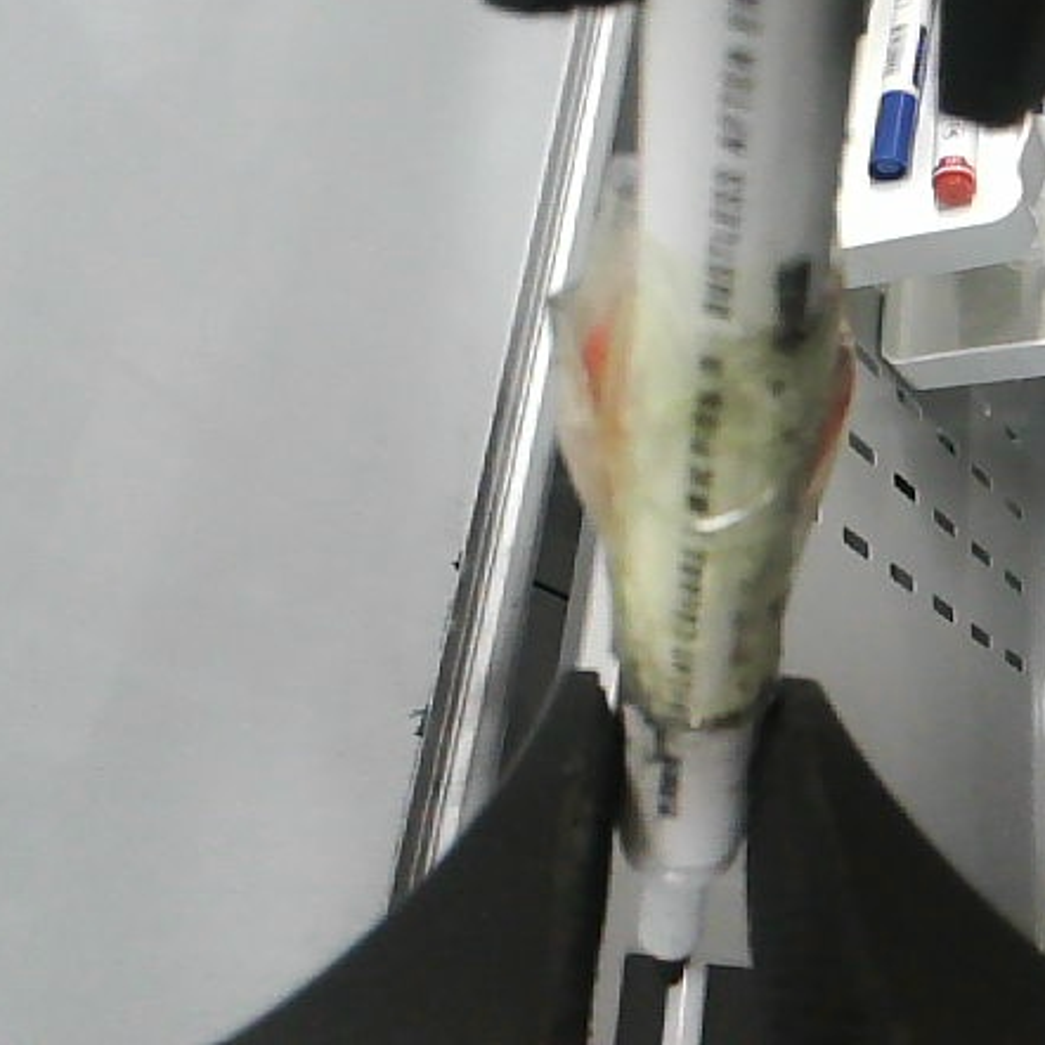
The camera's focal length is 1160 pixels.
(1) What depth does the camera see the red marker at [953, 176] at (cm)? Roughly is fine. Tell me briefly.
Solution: Maybe 41 cm.
